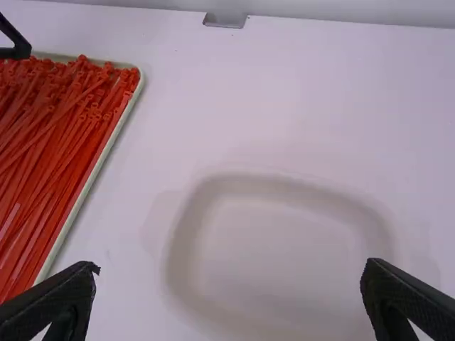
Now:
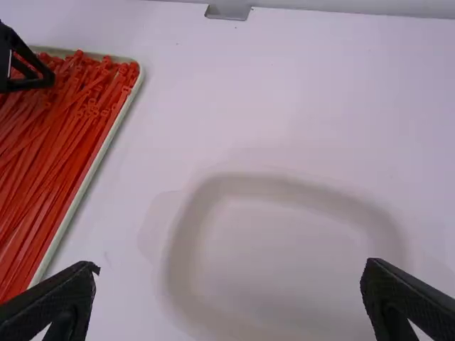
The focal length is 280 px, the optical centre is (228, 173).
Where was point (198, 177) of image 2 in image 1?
[197, 178]
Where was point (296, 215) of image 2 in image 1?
[291, 214]
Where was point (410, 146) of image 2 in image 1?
[399, 149]
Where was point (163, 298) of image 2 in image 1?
[163, 293]
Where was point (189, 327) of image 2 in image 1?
[188, 321]
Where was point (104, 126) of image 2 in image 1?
[107, 129]
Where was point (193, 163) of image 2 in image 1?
[192, 164]
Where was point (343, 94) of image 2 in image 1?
[336, 99]
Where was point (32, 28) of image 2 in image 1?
[36, 33]
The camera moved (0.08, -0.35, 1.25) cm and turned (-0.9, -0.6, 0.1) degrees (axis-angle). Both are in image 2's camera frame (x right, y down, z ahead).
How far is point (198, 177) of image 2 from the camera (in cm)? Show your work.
Same point in image 1: (197, 178)
Lens distortion: small
With the camera's turn undone = (197, 178) rotated by (0.9, 0.6, -0.1) degrees = (200, 174)
Disparity in y = 174 - 177 = -3 px, too small to triangulate
Estimated depth ~ 29.8 cm
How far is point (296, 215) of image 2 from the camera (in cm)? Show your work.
Same point in image 1: (291, 214)
Lens distortion: small
With the camera's turn undone = (291, 214) rotated by (0.9, 0.6, -0.1) degrees = (294, 209)
Disparity in y = 209 - 215 = -6 px, too small to triangulate
Estimated depth ~ 26.5 cm
